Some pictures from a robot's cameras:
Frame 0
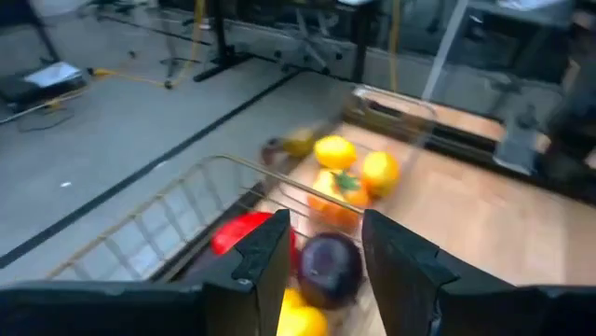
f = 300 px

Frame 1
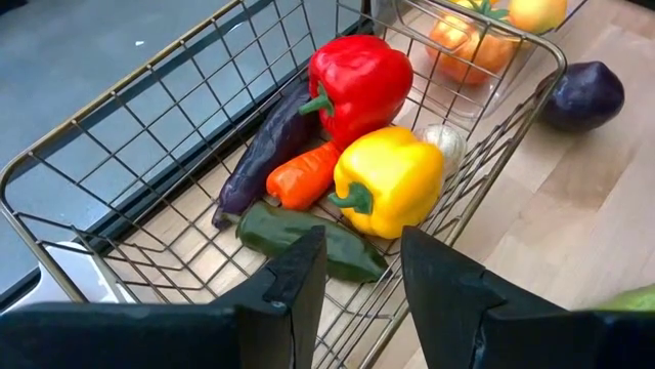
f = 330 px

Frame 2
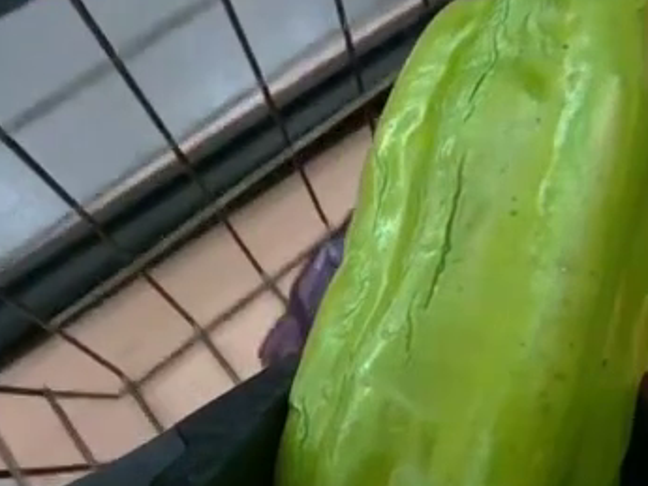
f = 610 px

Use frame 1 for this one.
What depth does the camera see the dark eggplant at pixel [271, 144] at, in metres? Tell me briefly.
The camera is 0.29 m from the dark eggplant at pixel [271, 144].
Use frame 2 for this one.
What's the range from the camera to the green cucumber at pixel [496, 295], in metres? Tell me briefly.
Somewhere near 0.08 m.
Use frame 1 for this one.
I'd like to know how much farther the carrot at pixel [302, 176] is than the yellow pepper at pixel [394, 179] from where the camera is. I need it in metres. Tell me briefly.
The carrot at pixel [302, 176] is farther by 0.04 m.
